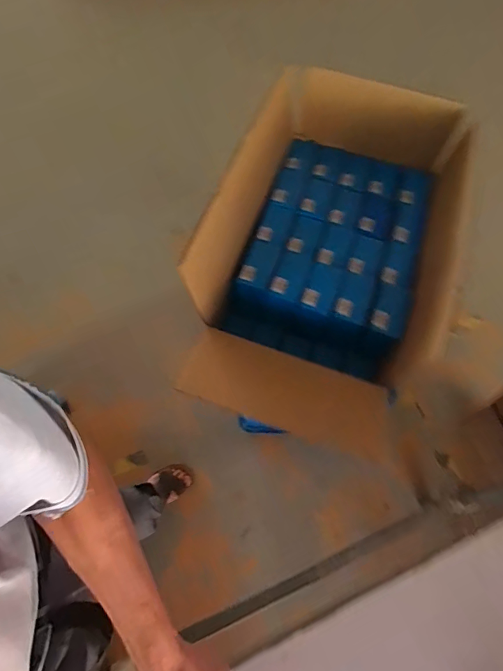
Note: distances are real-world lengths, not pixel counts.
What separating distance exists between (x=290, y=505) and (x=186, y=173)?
1004 millimetres

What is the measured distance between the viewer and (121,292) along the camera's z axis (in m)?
1.002

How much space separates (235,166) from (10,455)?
0.749 meters

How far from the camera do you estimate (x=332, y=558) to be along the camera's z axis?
1184mm

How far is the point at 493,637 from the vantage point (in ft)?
1.991

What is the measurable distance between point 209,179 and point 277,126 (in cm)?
25.3

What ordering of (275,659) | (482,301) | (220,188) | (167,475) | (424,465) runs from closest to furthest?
(275,659)
(220,188)
(482,301)
(167,475)
(424,465)

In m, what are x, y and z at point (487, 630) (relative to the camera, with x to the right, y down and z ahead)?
(0.323, 0.402, 0.611)

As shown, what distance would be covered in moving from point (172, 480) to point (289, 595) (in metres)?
0.440

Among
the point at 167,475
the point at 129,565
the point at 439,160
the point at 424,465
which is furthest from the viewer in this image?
the point at 424,465

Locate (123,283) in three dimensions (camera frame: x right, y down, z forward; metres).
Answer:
(-0.298, -0.122, 0.988)

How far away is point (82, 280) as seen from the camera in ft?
3.172

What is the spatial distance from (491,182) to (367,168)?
289mm

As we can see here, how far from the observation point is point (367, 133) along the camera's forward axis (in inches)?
44.74

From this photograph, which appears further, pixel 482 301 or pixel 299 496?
pixel 299 496

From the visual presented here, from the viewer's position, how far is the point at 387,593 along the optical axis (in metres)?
0.620

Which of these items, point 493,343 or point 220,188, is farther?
point 493,343

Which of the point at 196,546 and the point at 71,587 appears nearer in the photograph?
the point at 71,587

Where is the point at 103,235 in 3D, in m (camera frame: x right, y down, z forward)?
(-0.325, -0.222, 0.928)

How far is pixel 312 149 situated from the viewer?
1.099m

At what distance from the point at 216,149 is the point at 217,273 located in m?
0.245

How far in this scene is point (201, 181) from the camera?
87.1 cm

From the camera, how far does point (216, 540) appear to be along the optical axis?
1.288 meters
